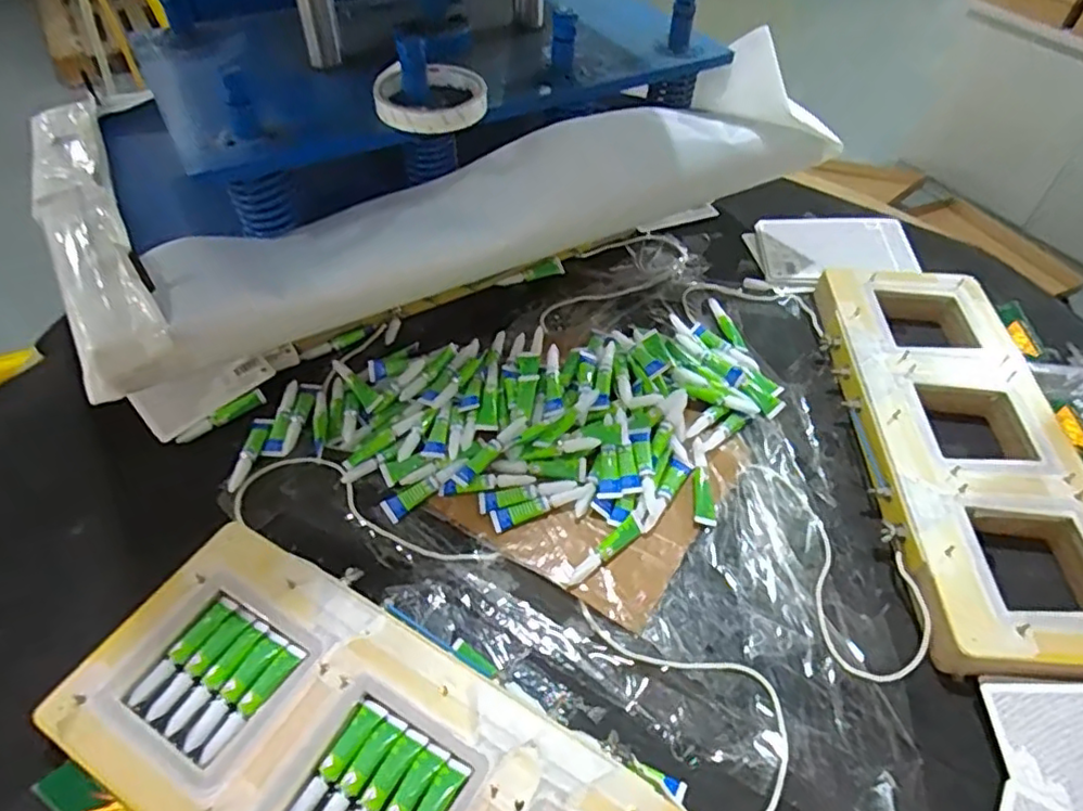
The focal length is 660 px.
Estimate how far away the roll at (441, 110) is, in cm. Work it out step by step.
Opposite edges: (373, 97), (488, 101)
Real size ≈ 9.3 cm
Size in the image = √((488 - 373)² + (101 - 97)²) = 115 px
Distance = focal length · real size / size in the image = 660 · 9.3 / 115 = 53.4 cm
